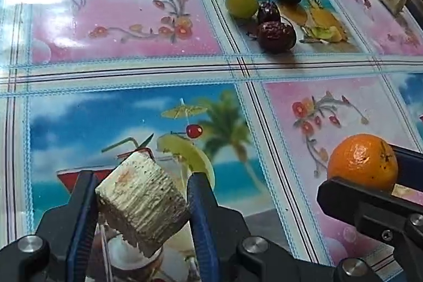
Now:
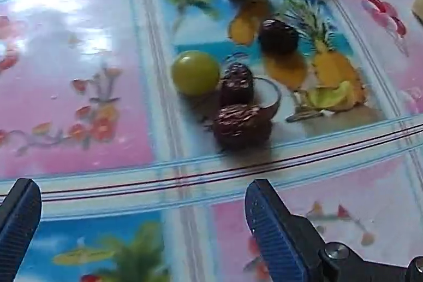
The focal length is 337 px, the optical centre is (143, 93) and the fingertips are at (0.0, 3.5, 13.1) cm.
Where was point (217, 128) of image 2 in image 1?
[262, 35]
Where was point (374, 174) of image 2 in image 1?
[361, 82]
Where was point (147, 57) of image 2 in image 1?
out of view
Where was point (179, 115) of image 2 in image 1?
[232, 29]
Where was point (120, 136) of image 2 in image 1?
[196, 36]
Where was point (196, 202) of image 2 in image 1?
[255, 80]
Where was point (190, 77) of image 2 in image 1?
[240, 4]
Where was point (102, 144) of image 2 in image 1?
[184, 40]
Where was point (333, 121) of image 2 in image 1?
[329, 46]
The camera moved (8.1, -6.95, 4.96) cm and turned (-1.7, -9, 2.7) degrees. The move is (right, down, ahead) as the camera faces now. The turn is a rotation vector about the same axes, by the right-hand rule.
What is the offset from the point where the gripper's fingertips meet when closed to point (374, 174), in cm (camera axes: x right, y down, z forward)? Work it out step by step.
In image 1: (361, 82)
Lens distortion: too large to triangulate
Estimated depth ~ 15.2 cm
Right of the camera ~ 12.9 cm
Down from the camera ~ 4.5 cm
Offset = (right, down, depth) - fingertips = (12.9, 4.5, 15.2) - (0.0, 3.5, 13.1) = (12.9, 1.0, 2.1) cm
Between the fingers? no
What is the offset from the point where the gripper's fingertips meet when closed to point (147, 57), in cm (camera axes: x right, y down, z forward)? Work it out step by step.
In image 1: out of view, so can't triangulate
Estimated depth ~ 19.5 cm
Right of the camera = (x - centre x) * depth / focal length = (147 - 143) * 19.5 / 337 = 0.2 cm
Down from the camera = (y - centre y) * depth / focal length = (57 - 93) * 19.5 / 337 = -2.1 cm
Offset = (right, down, depth) - fingertips = (0.2, -2.1, 19.5) - (0.0, 3.5, 13.1) = (0.2, -5.6, 6.4) cm
Between the fingers? no
